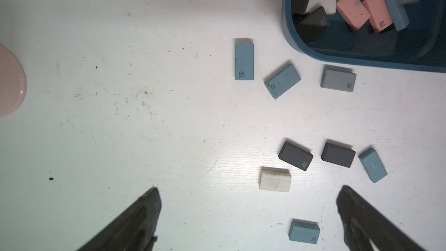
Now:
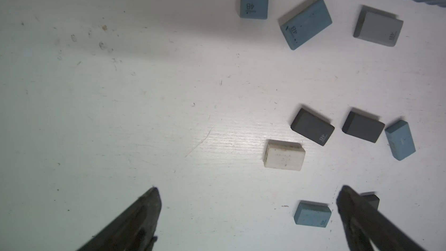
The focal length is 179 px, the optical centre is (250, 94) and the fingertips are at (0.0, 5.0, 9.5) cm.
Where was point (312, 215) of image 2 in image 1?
[303, 231]
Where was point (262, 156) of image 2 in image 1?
[257, 180]
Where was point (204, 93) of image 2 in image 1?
[211, 133]
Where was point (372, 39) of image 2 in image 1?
[334, 88]
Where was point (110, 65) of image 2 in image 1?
[148, 116]
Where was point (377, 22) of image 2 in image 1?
[336, 76]
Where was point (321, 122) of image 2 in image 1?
[302, 151]
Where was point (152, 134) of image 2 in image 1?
[174, 164]
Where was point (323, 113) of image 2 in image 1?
[303, 144]
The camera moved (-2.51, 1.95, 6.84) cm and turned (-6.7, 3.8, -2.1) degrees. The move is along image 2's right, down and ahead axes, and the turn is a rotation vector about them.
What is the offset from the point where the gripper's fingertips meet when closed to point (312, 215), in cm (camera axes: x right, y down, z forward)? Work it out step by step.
Same point in image 1: (303, 231)
Lens distortion: small
Corrected for the turn = (303, 231) rotated by (6.7, -3.8, 2.1) degrees = (283, 200)
Shift in x = 283 - 312 = -29 px
Pixels from centre = 283 - 250 = 33 px
Depth = (focal length * move right - pixels from centre * move ahead) / shift = (179 * (-2.51) - 33 * 6.84) / (-29) = (-449.29 - 225.72) / (-29) = -675.01 / (-29) = 23.3 cm
Right of the camera ≈ 8.1 cm
Down from the camera ≈ 14.7 cm
From the fingertips = (right, down, depth) - fingertips = (8.1, 14.7, 23.3) - (0.0, 5.0, 9.5) = (8.1, 9.7, 13.8) cm
Between the fingers? no
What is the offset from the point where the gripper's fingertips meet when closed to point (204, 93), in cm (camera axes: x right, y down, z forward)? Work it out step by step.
Same point in image 1: (211, 133)
Lens distortion: small, but non-square pixels can throw off triangulation
Estimated depth ≈ 18.3 cm
Right of the camera = (x - centre x) * depth / focal length = (204 - 250) * 18.3 / 179 = -4.7 cm
Down from the camera = (y - centre y) * depth / focal length = (93 - 94) * 18.3 / 179 = -0.1 cm
From the fingertips = (right, down, depth) - fingertips = (-4.7, -0.1, 18.3) - (0.0, 5.0, 9.5) = (-4.7, -5.1, 8.8) cm
Between the fingers? no
